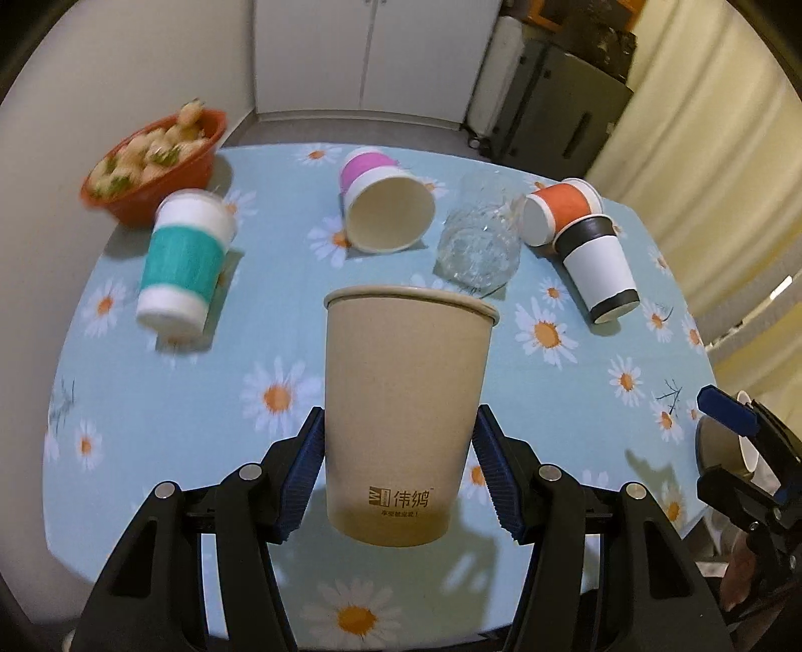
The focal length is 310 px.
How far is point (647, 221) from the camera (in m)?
0.755
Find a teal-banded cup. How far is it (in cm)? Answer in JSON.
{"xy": [193, 234], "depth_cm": 16.9}
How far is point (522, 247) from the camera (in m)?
0.301
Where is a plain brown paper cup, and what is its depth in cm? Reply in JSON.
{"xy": [405, 351], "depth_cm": 9.1}
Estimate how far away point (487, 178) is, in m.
0.233
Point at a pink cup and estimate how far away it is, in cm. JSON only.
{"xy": [388, 209], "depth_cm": 22.6}
